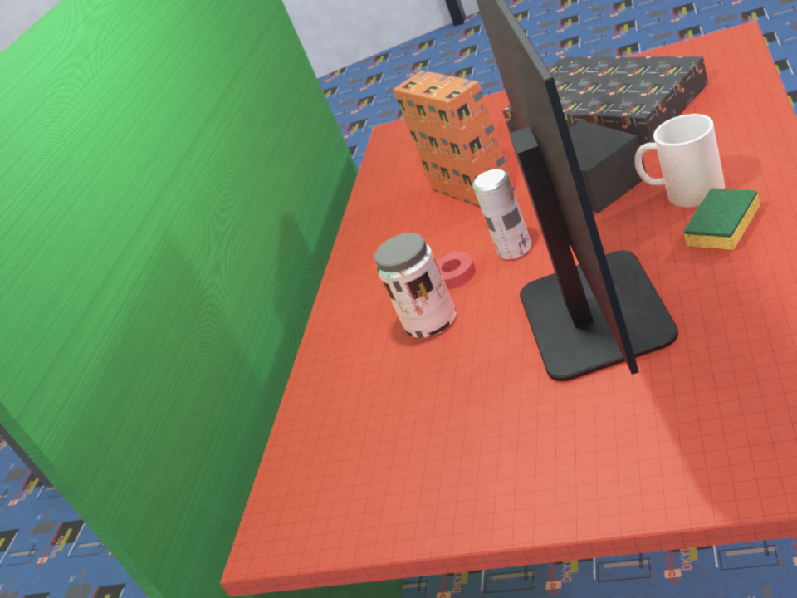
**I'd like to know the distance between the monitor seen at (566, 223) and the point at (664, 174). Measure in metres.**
0.34

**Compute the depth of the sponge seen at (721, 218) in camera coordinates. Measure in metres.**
1.25

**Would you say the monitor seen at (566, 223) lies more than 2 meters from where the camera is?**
nope

